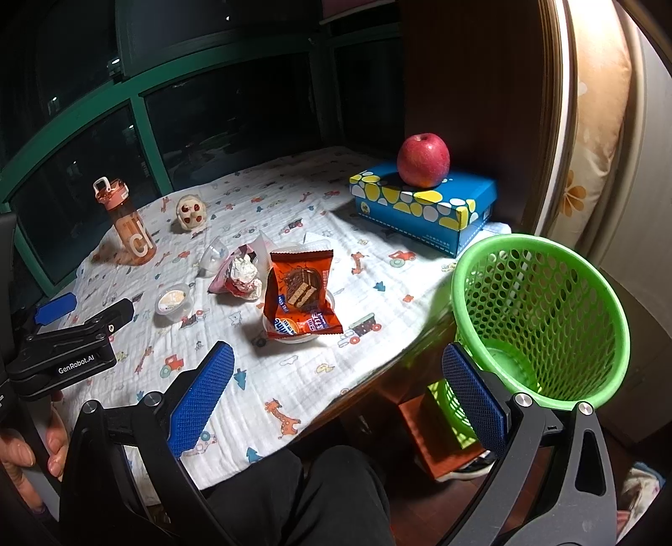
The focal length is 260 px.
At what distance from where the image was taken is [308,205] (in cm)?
56.7

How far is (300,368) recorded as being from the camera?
0.27 metres

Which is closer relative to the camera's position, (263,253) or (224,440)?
(224,440)

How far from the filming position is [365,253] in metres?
0.41

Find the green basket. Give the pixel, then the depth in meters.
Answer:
(542, 318), 0.342 meters

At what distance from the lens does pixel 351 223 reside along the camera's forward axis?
48.5 cm

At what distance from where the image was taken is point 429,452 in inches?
15.18

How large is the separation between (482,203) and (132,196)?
0.91m

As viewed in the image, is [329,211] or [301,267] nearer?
[301,267]

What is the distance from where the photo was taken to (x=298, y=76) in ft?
2.30

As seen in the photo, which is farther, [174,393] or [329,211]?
[329,211]

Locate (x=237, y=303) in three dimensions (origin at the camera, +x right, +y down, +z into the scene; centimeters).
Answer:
(-15.1, 4.7, 36.8)

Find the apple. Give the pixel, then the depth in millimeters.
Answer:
(423,159), 333 millimeters

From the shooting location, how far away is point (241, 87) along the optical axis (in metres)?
0.63

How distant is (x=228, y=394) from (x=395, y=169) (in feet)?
1.47

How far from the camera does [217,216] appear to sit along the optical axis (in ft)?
1.99

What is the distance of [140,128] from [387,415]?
3.185 ft

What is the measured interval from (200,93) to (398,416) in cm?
100.5

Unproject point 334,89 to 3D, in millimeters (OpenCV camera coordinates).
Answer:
(-15, -657, 769)
